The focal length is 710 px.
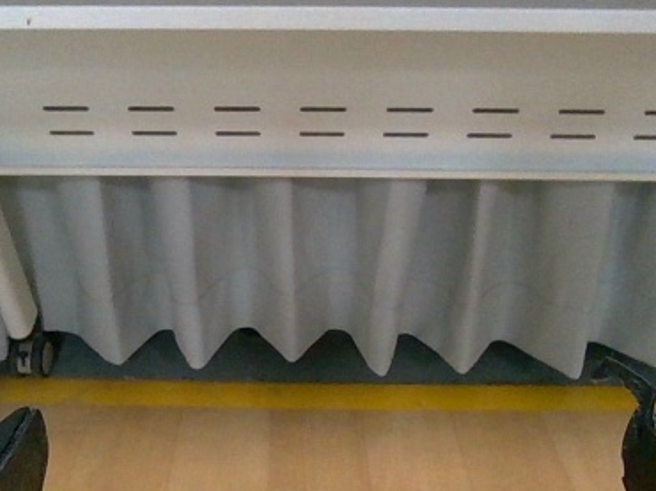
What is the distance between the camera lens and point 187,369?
949mm

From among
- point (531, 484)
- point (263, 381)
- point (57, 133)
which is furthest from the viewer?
point (263, 381)

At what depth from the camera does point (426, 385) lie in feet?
3.137

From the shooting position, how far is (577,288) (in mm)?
875

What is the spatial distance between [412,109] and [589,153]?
7.92 inches

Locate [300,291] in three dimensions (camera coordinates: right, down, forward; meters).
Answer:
(-0.035, 0.056, 0.863)

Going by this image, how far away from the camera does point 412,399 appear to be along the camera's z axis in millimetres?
930

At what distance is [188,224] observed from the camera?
2.615 feet

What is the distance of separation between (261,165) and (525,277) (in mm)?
373

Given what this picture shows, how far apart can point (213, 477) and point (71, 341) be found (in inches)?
12.75

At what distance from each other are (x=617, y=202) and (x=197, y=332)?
52.4 centimetres

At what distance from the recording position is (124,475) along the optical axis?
0.783 m

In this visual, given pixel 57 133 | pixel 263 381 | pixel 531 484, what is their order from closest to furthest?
pixel 57 133, pixel 531 484, pixel 263 381

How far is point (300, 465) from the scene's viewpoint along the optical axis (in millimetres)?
820

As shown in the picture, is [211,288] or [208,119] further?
[211,288]

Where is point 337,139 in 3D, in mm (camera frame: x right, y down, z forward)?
(9, -113, 760)

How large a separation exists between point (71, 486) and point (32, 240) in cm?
29.0

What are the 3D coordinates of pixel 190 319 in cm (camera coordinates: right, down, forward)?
(-17.0, 9.2, 86.2)

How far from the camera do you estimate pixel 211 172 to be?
0.767 metres

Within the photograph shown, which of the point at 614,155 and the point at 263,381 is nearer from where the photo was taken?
the point at 614,155

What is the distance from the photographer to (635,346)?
0.938 metres

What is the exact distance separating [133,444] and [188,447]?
0.217ft
